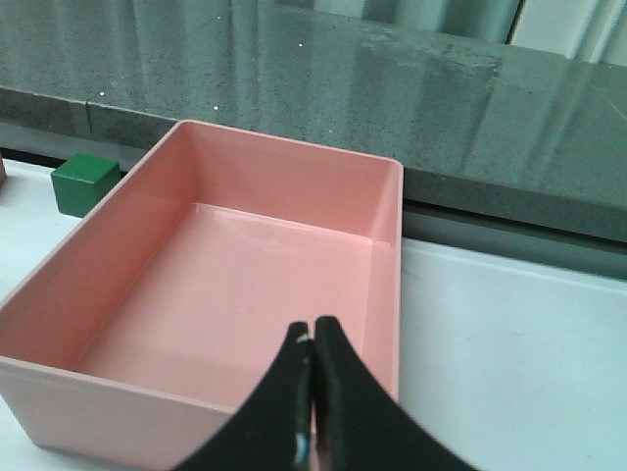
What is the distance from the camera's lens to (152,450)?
0.970ft

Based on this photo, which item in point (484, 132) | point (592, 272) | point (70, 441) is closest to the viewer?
point (70, 441)

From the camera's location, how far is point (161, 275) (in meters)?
0.458

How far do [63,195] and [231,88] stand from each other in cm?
24.2

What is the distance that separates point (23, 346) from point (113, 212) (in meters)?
0.122

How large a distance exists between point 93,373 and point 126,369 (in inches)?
0.92

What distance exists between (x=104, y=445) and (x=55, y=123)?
15.15 inches

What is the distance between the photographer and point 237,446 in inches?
2.59

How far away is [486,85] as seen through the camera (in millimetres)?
787

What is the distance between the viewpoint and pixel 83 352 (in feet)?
1.239

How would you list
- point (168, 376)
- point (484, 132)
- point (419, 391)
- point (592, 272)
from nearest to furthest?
point (168, 376) → point (419, 391) → point (592, 272) → point (484, 132)

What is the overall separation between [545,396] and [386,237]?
0.189 metres

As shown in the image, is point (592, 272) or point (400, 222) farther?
point (592, 272)

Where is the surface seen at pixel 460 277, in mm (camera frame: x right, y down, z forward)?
(164, 58, 527)

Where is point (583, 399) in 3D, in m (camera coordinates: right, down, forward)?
(0.233, 0.150, 0.416)

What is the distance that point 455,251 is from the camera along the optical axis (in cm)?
56.4

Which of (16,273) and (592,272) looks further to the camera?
(592,272)

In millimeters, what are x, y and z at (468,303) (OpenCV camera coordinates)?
(162, 81, 495)

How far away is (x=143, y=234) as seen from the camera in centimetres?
45.0

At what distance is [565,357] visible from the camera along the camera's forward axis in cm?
45.4

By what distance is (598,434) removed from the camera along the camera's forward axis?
0.390 m

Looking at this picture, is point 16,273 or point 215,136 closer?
point 16,273

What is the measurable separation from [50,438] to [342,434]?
1.039 ft
